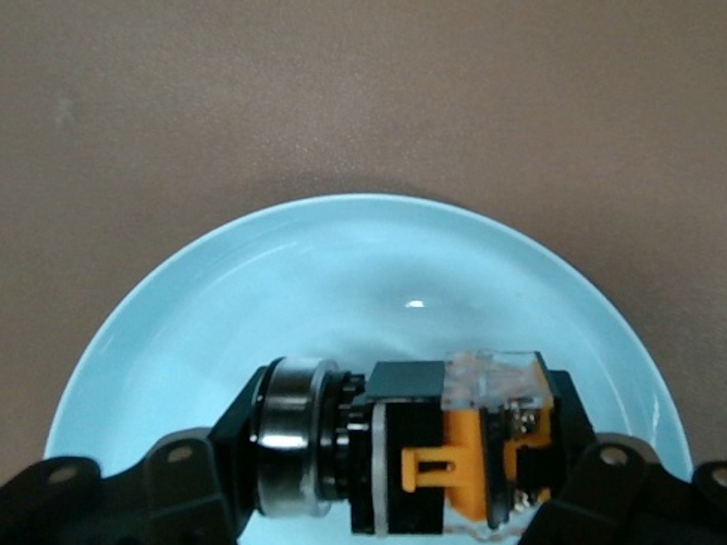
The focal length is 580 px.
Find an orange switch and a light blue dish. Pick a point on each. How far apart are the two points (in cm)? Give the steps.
Orange switch: at (445, 463), depth ≈ 12.4 cm
Light blue dish: at (341, 292), depth ≈ 17.2 cm
Difference across the image ≈ 4.2 cm
Depth difference = 17.2 - 12.4 = 4.8 cm
Distance = √(difference across the image² + depth difference²) = √(4.2² + 4.8²) = 6.4 cm
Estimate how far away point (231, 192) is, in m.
0.183
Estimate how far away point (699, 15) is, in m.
0.181
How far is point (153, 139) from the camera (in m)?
0.183
